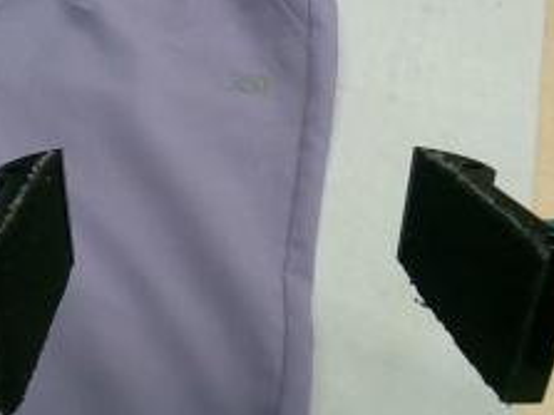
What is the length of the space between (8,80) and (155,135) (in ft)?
0.281

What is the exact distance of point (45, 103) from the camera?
0.242m

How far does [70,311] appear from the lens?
0.561ft

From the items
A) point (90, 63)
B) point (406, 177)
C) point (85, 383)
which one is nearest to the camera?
point (85, 383)

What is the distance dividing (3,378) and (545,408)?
0.527 ft

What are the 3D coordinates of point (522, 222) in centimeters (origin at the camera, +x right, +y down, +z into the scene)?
(3.5, 0.2, 8.5)

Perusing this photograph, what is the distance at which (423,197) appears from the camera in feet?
0.351

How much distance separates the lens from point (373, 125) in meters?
0.254

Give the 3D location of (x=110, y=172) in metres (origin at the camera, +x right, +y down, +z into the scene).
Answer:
(-0.069, -0.014, 0.216)

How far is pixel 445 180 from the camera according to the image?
0.101 metres

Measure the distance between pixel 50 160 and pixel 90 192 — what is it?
0.375 ft

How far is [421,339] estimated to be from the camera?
18.2 cm

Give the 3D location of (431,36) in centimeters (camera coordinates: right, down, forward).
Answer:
(8.2, -9.4, 31.3)

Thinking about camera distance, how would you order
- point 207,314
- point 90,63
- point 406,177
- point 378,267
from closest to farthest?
1. point 207,314
2. point 378,267
3. point 406,177
4. point 90,63

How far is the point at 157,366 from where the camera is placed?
162 mm

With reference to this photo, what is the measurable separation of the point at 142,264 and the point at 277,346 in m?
0.055

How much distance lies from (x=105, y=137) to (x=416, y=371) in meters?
0.153

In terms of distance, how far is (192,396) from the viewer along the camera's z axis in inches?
6.15

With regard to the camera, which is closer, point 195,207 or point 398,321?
point 398,321

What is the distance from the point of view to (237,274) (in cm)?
18.9

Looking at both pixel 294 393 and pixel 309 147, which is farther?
pixel 309 147

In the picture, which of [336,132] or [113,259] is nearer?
[113,259]

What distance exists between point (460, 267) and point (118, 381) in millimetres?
107
